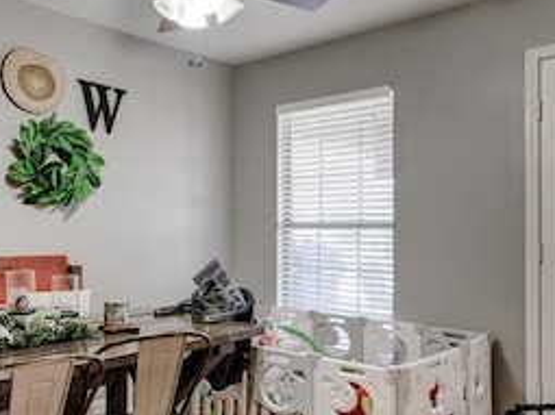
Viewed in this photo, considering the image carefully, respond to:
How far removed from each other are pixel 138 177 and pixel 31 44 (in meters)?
1.11

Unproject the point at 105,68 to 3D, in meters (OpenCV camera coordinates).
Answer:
(-1.15, -0.91, 3.72)

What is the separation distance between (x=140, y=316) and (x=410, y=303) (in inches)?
71.7

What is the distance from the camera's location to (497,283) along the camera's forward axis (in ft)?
12.0

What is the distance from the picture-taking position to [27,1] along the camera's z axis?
325cm

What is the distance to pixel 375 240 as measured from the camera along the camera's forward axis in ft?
13.6

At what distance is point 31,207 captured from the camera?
327cm

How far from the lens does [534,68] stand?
357cm

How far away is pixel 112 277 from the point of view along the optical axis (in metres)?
3.72

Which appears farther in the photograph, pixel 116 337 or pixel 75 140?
pixel 75 140

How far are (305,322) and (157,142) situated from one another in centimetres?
160

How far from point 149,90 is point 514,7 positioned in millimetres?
2267

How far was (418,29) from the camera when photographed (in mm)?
3959

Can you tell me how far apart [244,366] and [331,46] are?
8.03 feet

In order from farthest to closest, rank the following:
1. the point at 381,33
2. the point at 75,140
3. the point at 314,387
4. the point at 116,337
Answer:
the point at 381,33
the point at 75,140
the point at 314,387
the point at 116,337

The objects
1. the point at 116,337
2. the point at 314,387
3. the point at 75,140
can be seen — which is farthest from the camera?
the point at 75,140

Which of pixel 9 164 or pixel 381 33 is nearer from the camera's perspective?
pixel 9 164

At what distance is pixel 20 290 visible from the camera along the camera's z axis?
7.48 feet

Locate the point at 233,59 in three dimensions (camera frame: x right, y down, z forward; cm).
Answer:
(-39, -117, 467)

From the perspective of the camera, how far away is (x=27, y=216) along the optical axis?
3240 mm

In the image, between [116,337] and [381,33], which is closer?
[116,337]

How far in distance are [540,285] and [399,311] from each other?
84 centimetres

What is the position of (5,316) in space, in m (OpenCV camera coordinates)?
(-1.08, 0.43, 2.14)
